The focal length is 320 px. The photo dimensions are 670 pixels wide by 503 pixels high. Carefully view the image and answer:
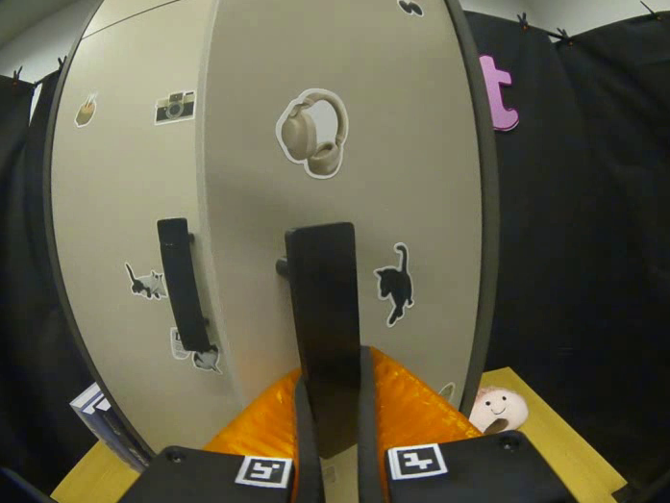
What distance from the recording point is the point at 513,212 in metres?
0.78

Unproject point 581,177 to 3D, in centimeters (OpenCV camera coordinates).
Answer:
(82.8, -27.4, 75.8)

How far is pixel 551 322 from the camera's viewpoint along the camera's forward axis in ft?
2.74

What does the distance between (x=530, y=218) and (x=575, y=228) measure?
0.21 meters

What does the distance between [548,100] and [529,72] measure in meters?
0.13

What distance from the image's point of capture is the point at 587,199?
0.76 metres

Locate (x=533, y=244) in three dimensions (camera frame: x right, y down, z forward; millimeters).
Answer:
(604, -18, 798)

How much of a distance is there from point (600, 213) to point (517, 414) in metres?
0.78

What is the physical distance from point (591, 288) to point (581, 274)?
0.07 meters

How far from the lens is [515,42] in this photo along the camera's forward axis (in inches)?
27.06

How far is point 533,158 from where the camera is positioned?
757 mm

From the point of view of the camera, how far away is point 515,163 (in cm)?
76.0

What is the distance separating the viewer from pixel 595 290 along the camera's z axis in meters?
0.75

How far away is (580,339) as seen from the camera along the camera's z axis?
791 mm

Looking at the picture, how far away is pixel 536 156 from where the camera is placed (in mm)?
757

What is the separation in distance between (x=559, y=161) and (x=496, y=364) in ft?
2.59

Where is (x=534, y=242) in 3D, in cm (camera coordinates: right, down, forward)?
(61.1, -2.5, 79.8)

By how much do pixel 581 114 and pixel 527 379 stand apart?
3.601 ft
